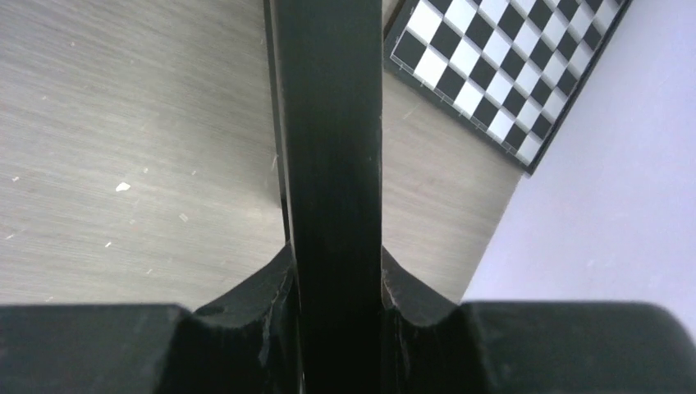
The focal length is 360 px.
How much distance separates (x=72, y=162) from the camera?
1.079 feet

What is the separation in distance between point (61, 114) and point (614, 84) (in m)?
0.679

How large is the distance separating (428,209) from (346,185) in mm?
446

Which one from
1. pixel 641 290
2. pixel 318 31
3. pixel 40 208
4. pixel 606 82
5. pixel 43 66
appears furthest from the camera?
pixel 606 82

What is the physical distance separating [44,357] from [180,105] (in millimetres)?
360

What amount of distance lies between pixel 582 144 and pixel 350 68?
0.574 metres

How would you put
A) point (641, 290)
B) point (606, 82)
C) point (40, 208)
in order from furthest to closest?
point (606, 82) > point (641, 290) > point (40, 208)

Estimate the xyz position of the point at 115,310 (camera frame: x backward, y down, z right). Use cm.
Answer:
(-3.4, 1.1, -2.2)

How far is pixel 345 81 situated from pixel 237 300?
54 mm

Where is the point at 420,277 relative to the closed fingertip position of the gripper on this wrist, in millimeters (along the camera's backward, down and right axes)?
(-395, 99, 121)

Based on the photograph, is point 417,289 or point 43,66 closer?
point 417,289

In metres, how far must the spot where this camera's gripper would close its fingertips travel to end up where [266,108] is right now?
0.273

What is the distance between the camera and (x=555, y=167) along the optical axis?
54.4cm

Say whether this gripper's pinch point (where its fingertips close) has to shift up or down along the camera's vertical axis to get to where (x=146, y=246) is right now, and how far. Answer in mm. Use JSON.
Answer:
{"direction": "down", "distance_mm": 30}

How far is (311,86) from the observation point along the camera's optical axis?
2.90 inches

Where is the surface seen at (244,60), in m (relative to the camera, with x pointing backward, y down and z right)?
(-0.359, -0.143, -0.101)

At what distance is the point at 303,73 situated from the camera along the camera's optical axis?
2.86 inches

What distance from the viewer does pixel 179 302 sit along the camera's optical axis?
40.9 cm

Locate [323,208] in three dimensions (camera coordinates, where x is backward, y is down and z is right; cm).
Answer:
(-8.3, 0.2, -0.5)

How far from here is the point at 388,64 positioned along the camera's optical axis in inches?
15.81

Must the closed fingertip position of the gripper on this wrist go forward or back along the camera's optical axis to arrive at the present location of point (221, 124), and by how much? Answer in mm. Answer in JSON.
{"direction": "forward", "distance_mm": 220}

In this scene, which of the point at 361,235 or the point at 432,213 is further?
the point at 432,213

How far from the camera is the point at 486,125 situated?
478 millimetres

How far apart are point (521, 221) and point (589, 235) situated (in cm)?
10.0

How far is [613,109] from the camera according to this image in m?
0.498

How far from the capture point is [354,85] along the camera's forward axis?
7.4 cm

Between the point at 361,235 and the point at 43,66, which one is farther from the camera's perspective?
the point at 43,66
